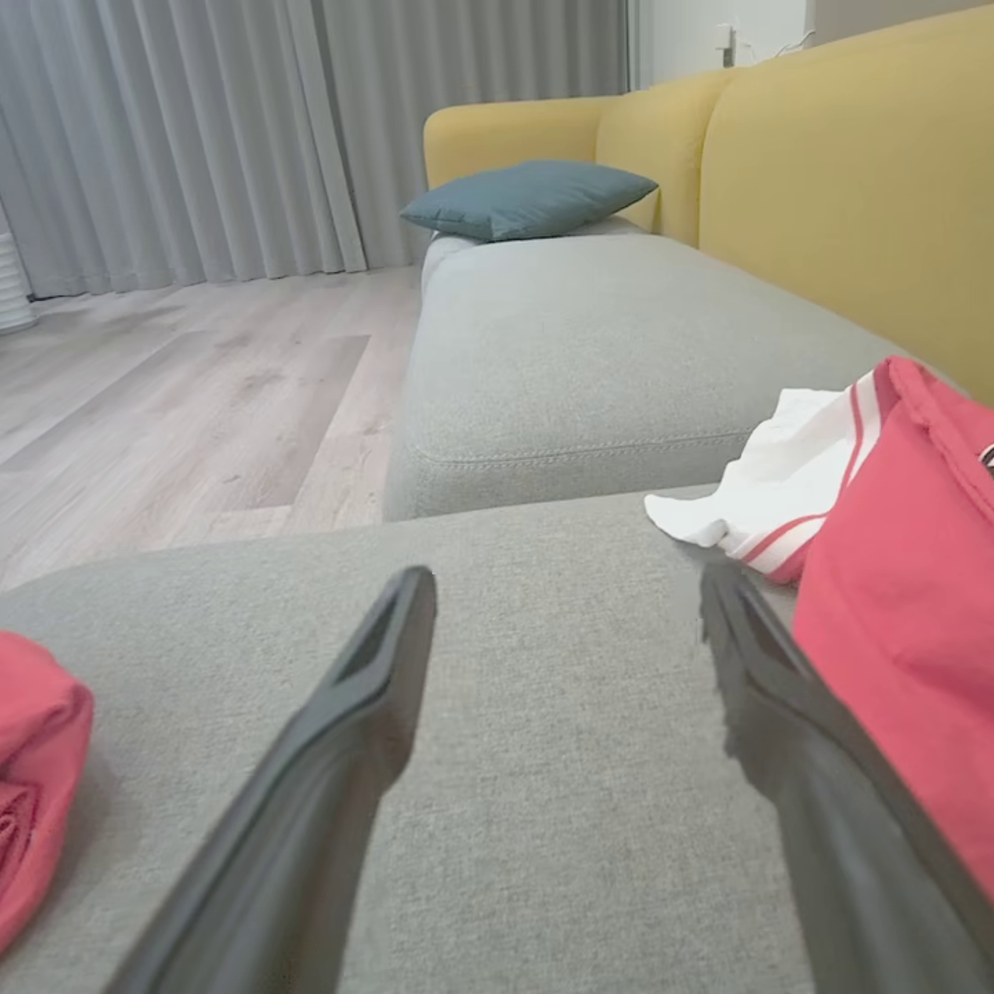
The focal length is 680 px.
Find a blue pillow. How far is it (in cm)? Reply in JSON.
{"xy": [537, 198], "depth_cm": 153.6}
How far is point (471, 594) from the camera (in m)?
0.32
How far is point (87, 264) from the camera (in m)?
3.27
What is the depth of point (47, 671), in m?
0.21
